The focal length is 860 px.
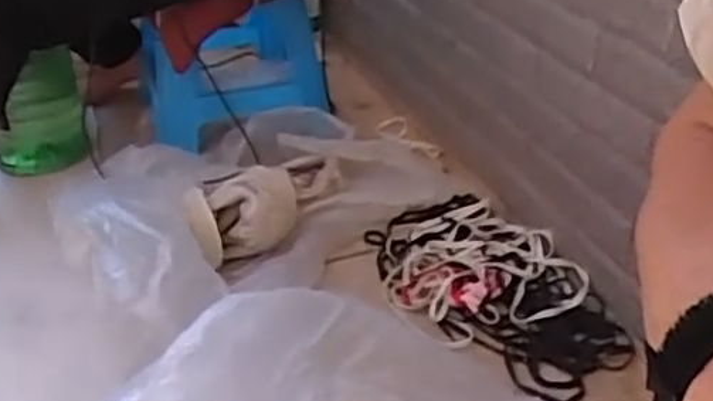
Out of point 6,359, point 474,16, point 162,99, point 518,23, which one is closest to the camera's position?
point 6,359

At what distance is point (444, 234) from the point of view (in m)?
1.257

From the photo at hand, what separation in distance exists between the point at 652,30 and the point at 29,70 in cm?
99.9

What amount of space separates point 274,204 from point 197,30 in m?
0.381

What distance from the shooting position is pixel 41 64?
4.667 ft

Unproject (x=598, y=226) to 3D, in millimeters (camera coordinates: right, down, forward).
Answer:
(308, 32, 1100)

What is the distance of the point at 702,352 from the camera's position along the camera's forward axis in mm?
220

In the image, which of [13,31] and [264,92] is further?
[264,92]

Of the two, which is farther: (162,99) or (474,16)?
(162,99)

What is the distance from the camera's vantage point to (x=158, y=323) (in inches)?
34.17

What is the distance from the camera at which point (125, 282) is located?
87.6cm

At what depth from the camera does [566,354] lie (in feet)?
3.409

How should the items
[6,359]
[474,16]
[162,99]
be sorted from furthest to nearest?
[162,99] > [474,16] > [6,359]

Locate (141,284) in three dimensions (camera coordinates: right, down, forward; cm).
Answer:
(-22.1, 8.6, 87.8)

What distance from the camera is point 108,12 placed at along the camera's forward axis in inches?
53.80

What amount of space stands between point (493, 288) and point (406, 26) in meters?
0.704

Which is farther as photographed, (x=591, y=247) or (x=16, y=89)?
(x=16, y=89)

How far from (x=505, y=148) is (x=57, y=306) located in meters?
0.669

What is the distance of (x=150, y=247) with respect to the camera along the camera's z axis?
945mm

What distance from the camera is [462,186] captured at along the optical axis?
137.5 cm

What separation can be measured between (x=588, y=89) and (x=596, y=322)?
290 mm

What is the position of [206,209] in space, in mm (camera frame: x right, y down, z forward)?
(-206, 12, 1175)

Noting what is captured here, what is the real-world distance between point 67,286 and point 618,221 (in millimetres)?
708
